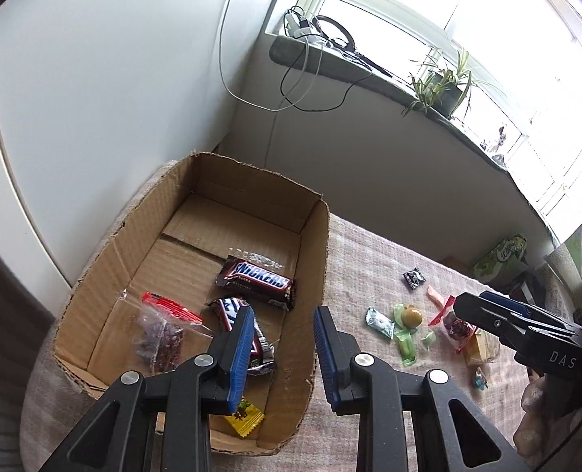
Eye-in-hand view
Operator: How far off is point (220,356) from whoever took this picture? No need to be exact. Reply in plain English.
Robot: The distance from the camera to point (220,356) comes out to 0.08m.
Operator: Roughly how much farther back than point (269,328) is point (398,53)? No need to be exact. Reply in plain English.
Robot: In this image, point (398,53) is behind point (269,328) by roughly 0.77m.
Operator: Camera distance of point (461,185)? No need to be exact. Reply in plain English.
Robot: The z-distance from the camera to point (461,185) is 0.67m.
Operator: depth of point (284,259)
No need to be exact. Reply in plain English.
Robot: The camera sees point (284,259) at a depth of 0.28m.
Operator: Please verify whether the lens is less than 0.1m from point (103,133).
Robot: No
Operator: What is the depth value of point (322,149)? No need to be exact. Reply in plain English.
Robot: In camera coordinates, point (322,149) has a depth of 0.68m.
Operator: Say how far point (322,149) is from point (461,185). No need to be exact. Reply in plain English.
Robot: The estimated distance from point (461,185) to point (322,149) is 0.48m.
